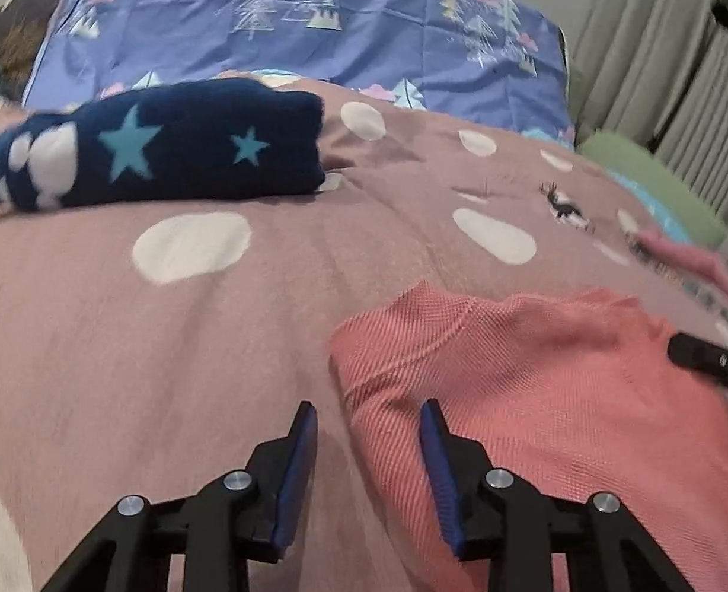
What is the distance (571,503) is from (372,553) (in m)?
0.063

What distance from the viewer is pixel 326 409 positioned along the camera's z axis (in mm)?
129

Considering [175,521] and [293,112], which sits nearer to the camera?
[175,521]

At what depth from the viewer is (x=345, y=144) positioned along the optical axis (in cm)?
43.6

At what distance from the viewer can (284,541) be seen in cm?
6.6

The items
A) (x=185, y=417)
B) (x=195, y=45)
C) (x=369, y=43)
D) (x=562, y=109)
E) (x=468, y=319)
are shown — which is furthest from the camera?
(x=562, y=109)

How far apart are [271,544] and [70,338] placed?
12.7cm

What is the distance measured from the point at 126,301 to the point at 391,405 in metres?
0.126

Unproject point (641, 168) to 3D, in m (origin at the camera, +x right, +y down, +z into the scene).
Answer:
(0.823, -0.396, 0.807)

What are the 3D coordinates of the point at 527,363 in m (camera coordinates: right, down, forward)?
(0.071, 0.029, 0.146)

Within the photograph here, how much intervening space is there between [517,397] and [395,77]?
869 millimetres

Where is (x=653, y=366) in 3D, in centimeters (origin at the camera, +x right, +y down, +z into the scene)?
(16.2, 3.7, 15.4)

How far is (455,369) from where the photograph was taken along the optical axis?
0.134 meters

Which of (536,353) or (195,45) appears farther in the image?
(195,45)

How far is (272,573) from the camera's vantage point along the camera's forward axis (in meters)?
0.083

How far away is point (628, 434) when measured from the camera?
120 millimetres

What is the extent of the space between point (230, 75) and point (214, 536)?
60.0 centimetres

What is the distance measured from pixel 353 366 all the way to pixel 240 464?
2.10 inches

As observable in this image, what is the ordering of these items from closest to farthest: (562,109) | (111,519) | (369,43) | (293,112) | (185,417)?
1. (111,519)
2. (185,417)
3. (293,112)
4. (369,43)
5. (562,109)

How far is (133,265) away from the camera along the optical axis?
16.0 cm

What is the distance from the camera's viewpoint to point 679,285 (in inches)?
14.88

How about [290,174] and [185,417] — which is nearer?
[185,417]

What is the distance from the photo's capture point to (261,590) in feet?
0.257
